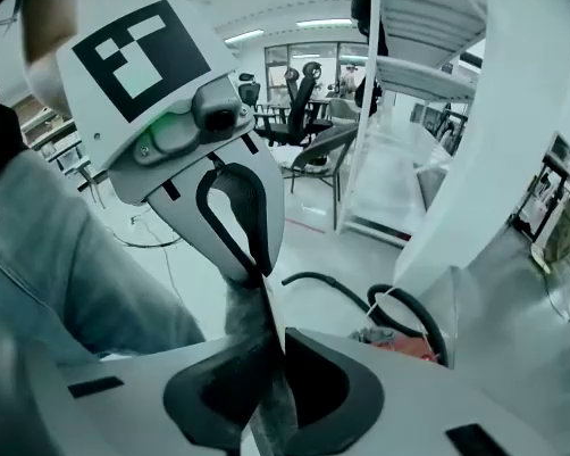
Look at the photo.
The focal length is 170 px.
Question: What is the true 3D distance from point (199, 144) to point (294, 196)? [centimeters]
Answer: 136.2 centimetres

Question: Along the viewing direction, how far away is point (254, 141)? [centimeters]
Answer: 12.9 centimetres

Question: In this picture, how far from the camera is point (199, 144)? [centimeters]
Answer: 10.4 centimetres

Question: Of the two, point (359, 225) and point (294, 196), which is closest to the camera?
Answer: point (359, 225)

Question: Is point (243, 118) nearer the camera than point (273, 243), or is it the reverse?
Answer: point (243, 118)

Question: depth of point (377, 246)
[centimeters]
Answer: 107.4 centimetres

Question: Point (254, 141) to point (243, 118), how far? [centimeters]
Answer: 2.0 centimetres

